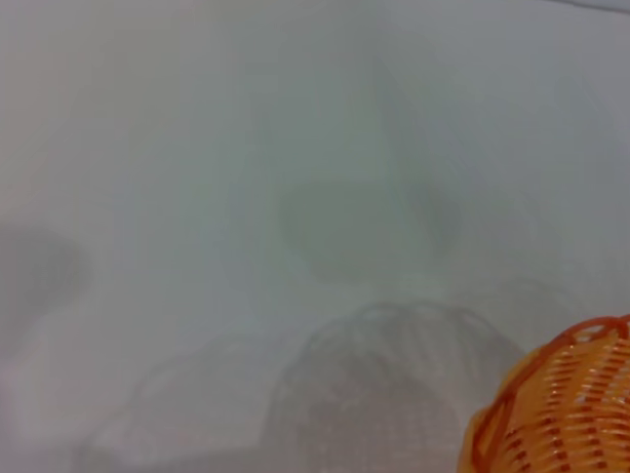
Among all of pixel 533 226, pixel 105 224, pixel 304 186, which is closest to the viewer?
pixel 105 224

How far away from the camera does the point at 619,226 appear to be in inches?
17.54

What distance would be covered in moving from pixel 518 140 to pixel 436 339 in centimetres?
16.9

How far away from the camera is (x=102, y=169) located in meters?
0.266

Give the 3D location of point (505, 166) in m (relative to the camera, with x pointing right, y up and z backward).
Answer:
(0.122, 0.045, -0.405)

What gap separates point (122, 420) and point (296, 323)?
0.285ft

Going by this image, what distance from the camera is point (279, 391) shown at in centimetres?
27.1

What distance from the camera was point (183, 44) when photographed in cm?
30.9

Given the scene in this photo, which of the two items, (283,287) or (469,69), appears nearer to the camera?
(283,287)

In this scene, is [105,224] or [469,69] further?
[469,69]

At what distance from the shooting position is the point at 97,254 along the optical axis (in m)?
0.252

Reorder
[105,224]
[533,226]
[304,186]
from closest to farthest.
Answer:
[105,224]
[304,186]
[533,226]

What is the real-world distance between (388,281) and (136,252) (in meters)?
0.130

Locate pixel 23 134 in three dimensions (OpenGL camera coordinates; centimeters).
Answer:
(-11.8, 4.1, -25.3)

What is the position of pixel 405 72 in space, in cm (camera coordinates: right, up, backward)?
(5.6, 10.2, -38.8)

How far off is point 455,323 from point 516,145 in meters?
0.148

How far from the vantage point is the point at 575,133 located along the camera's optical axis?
0.459 m

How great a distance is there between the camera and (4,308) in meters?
0.228

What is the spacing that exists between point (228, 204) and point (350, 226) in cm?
6.8

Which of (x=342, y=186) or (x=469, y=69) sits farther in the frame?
(x=469, y=69)

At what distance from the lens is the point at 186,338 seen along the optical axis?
0.258 meters

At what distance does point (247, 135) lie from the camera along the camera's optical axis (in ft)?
1.018

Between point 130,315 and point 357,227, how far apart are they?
0.419ft
